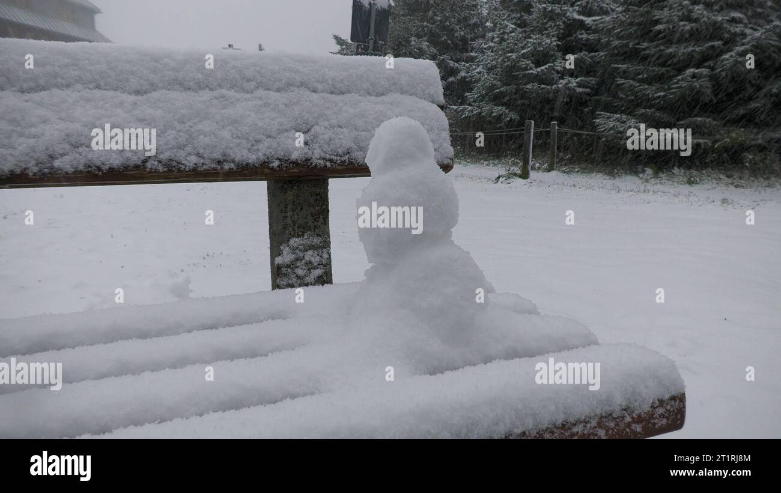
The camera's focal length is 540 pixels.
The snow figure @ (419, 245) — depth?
around 70.1 cm

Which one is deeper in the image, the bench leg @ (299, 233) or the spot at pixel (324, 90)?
the bench leg @ (299, 233)

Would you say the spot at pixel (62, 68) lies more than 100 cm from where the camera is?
no

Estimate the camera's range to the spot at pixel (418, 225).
around 68.9 cm

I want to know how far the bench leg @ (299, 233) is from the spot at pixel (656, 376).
around 69.4 cm

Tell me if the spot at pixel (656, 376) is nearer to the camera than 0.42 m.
no

